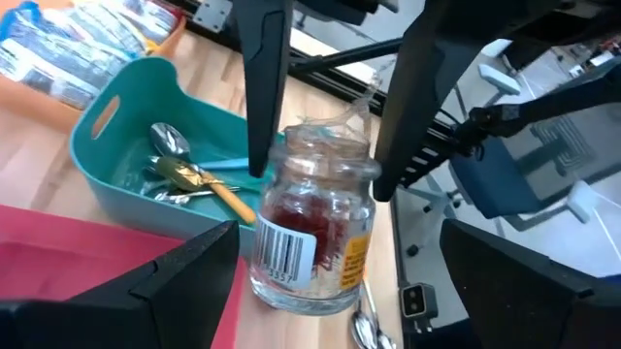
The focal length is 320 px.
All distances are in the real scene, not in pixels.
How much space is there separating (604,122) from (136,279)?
1910 millimetres

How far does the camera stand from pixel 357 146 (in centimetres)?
10.0

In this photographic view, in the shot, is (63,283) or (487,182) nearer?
(63,283)

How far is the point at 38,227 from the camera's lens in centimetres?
29.9

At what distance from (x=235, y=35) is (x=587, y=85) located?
0.744 metres

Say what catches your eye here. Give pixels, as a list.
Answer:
- clear jar (312,231)

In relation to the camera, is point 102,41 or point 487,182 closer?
point 102,41

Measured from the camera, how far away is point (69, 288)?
0.313m

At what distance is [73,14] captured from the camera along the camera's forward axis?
408mm

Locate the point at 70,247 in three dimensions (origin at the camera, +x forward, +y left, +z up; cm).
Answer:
(32.8, 25.6, -7.4)

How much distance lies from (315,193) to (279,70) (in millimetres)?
39

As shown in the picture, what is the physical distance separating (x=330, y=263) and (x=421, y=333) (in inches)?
17.44

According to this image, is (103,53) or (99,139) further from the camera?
(103,53)

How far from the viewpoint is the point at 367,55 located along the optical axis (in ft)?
2.030

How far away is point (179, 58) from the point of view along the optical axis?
54.0 centimetres

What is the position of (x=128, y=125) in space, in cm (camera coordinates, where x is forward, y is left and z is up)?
(39.9, 23.6, 6.7)

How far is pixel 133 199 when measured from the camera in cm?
28.5

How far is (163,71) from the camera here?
0.383m
